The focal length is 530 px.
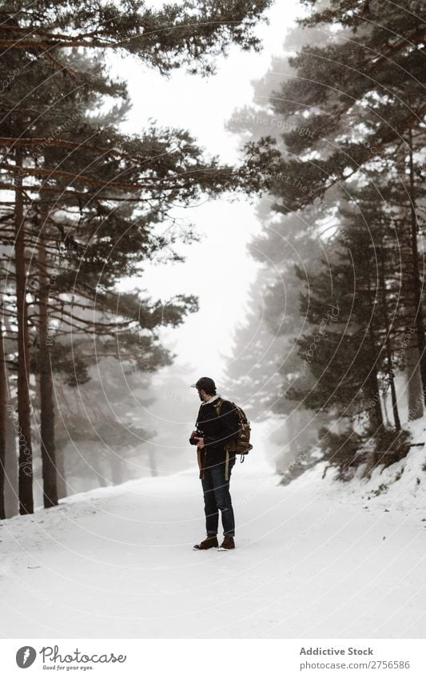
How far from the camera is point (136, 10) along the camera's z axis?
7918mm

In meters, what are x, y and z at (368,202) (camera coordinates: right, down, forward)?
(4.34, -3.83, 14.81)

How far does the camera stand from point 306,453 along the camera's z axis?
24.3 m

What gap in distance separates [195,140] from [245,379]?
31.3 meters

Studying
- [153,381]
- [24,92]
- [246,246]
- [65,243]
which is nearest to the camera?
[65,243]

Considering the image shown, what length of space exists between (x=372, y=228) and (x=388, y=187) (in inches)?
44.9

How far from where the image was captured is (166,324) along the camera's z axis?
1605 centimetres

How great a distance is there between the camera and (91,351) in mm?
25891

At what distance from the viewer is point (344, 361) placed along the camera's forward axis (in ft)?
43.9

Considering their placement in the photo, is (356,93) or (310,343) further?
(310,343)

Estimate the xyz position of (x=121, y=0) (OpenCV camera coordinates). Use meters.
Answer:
(-1.35, -5.02, 7.82)

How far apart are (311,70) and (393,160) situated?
3.10 metres

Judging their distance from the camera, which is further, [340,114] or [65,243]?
[340,114]

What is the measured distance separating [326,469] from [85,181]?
10855 mm

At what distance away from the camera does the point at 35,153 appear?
11.1 m

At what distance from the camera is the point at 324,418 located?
1021 inches

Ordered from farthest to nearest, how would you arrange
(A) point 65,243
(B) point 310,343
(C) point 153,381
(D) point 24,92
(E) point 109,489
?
(C) point 153,381 > (E) point 109,489 > (B) point 310,343 > (D) point 24,92 > (A) point 65,243

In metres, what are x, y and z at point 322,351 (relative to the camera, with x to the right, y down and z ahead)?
(2.91, 0.34, 14.03)

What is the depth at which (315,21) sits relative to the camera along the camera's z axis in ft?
34.9

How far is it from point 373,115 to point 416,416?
304 inches

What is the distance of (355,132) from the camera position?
1928 cm

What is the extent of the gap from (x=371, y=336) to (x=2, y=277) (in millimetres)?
11760
